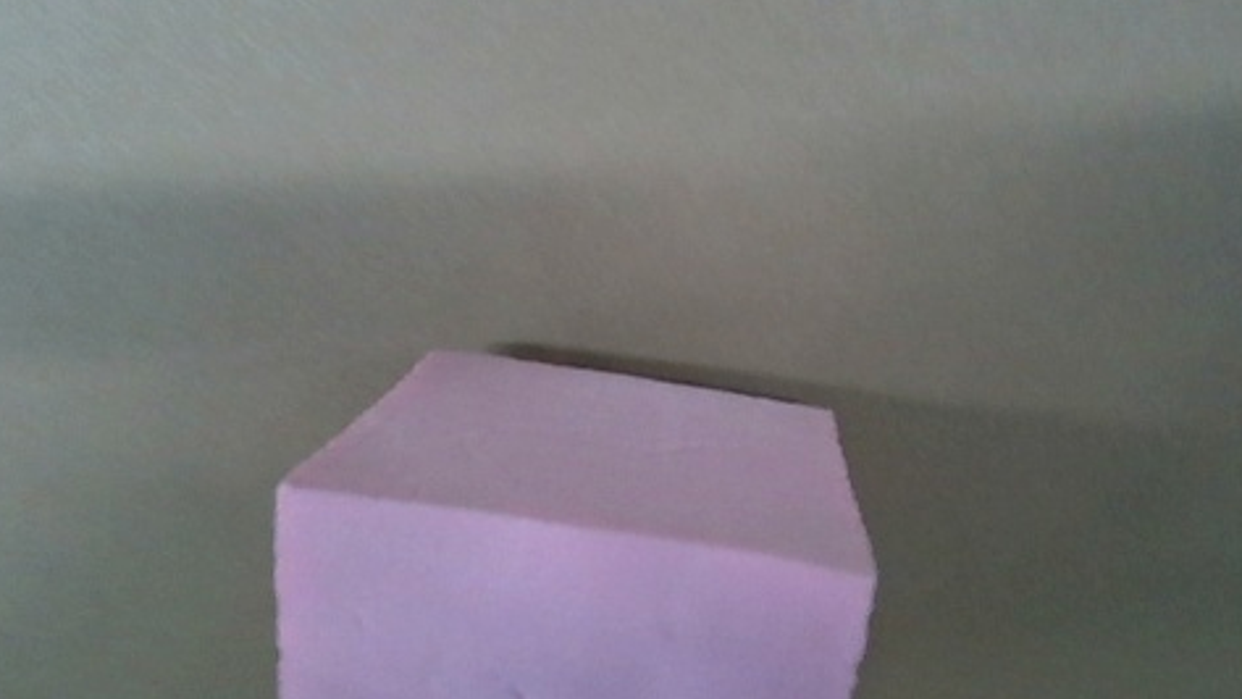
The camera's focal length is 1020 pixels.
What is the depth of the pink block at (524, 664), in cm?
11.0
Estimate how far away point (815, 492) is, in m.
0.12
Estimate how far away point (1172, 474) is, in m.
0.17
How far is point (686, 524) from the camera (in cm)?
10.9
